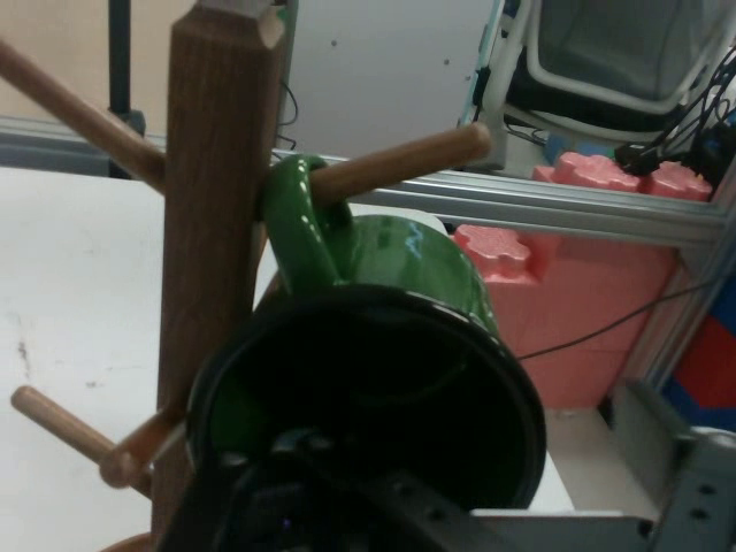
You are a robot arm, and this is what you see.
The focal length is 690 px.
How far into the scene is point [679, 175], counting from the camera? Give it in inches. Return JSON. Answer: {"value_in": 48.1}
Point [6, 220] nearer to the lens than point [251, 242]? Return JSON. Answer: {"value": false}
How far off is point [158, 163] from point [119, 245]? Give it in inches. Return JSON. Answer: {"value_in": 18.9}
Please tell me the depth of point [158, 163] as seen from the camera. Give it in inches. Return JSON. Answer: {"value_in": 7.2}
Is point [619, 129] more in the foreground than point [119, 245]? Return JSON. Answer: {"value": false}
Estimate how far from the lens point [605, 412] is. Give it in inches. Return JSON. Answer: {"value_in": 55.6}
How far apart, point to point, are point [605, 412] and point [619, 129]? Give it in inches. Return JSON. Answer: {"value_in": 24.8}
